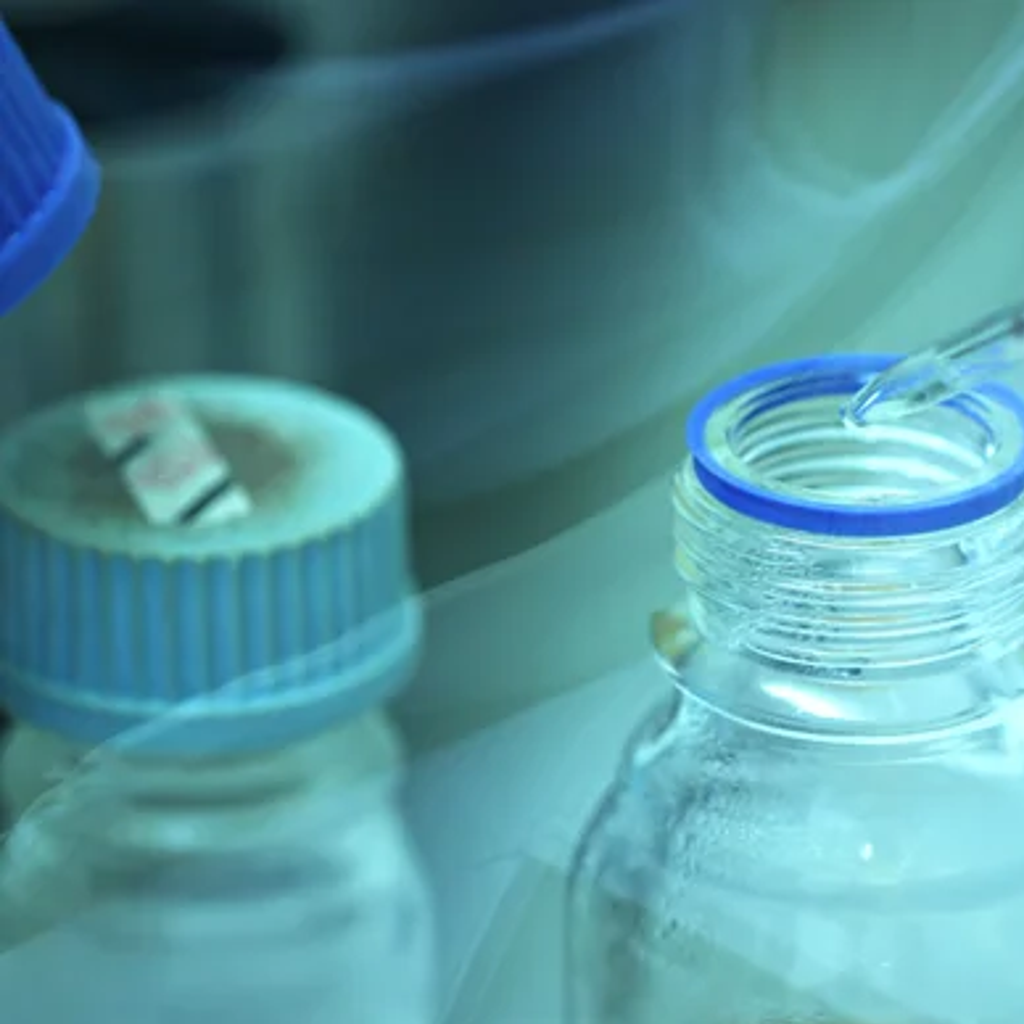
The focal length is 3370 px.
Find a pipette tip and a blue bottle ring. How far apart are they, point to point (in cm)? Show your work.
Pipette tip: at (901, 391), depth ≈ 42.0 cm
Blue bottle ring: at (856, 513), depth ≈ 38.6 cm
Difference across the image ≈ 1.7 cm
Depth difference = 42.0 - 38.6 = 3.4 cm
Distance = √(difference across the image² + depth difference²) = √(1.7² + 3.4²) = 3.8 cm
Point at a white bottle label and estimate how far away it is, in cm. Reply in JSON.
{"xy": [167, 460], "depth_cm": 47.8}
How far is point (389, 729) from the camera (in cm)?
49.2
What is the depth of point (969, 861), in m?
0.43
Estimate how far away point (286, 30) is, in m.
0.54
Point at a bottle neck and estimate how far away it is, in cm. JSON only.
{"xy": [866, 589], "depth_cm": 39.5}
